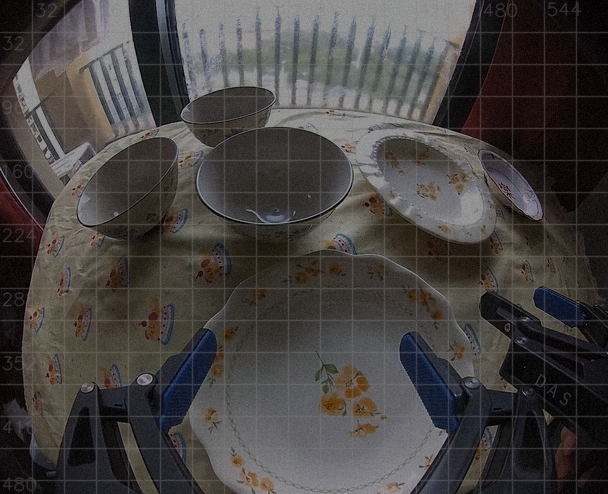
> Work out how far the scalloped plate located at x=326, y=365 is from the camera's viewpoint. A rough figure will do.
170 mm
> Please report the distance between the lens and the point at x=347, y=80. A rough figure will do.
452 mm
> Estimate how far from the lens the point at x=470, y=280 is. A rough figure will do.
214 mm
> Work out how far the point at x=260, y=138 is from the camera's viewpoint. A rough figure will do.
200 mm
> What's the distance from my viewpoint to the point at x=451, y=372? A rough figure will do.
73 mm
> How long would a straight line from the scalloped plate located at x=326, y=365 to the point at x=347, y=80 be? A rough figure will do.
624 mm
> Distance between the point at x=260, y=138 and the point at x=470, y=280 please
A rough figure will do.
267 mm
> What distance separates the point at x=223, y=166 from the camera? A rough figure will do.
188 mm
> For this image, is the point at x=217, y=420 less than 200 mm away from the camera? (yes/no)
Yes
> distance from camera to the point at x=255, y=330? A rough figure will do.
166 mm
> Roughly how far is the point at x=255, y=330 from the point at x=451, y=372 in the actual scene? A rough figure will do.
134 mm
